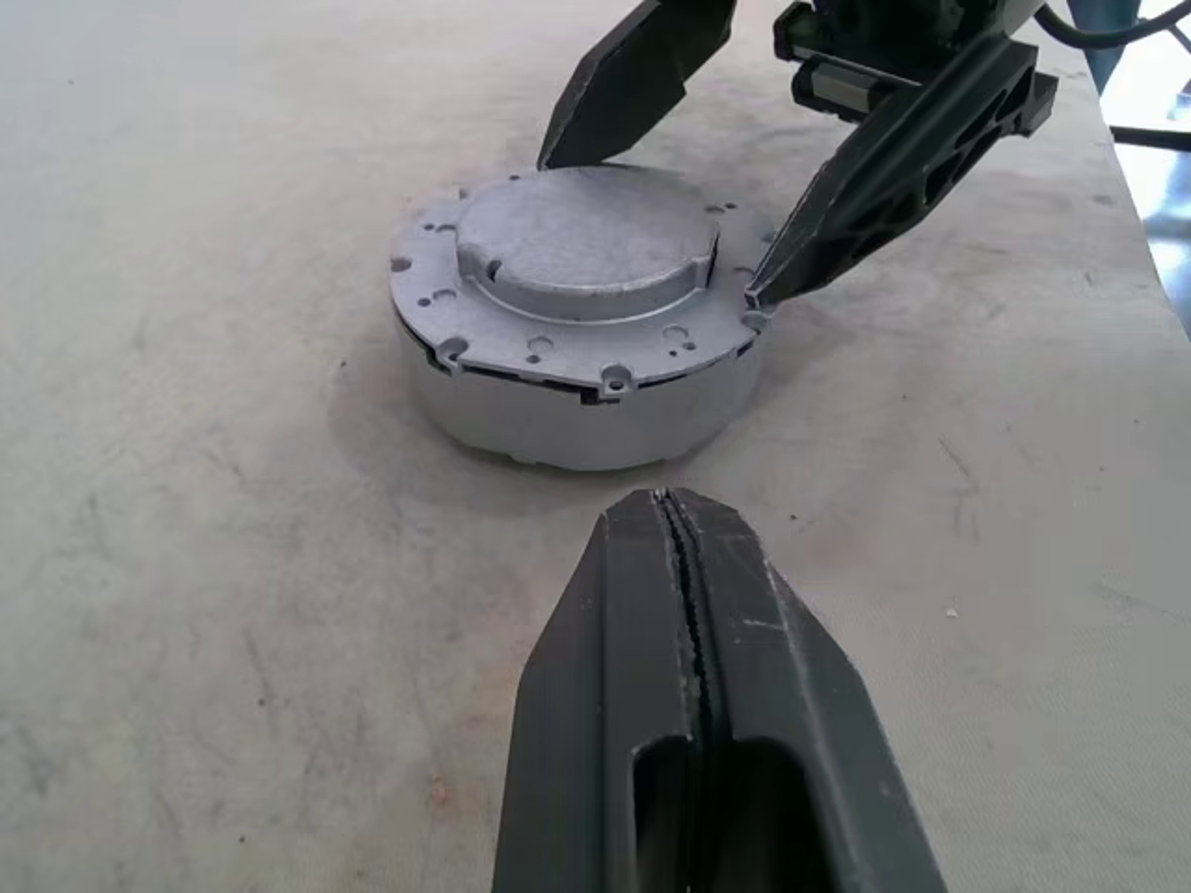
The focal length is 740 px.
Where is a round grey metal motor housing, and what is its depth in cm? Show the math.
Location: (581, 330)
Opposite edges: (399, 318), (765, 318)
Apparent size = 765 - 399 = 366 px
Real size ≈ 7.6 cm
Distance = focal length · real size / apparent size = 740 · 7.6 / 366 = 15.4 cm
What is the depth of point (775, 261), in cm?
14.8
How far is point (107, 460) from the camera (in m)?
0.16
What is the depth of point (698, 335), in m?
0.15
